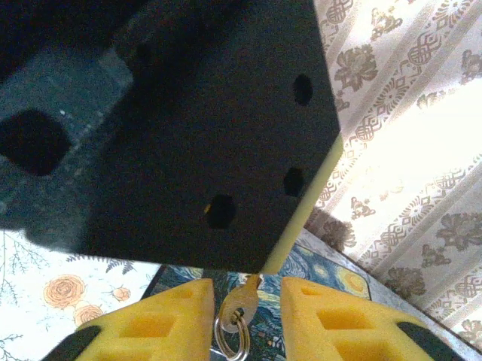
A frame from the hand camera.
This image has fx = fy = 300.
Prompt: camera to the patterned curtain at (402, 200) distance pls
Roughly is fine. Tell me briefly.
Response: The patterned curtain at (402, 200) lies at roughly 0.50 m from the camera.

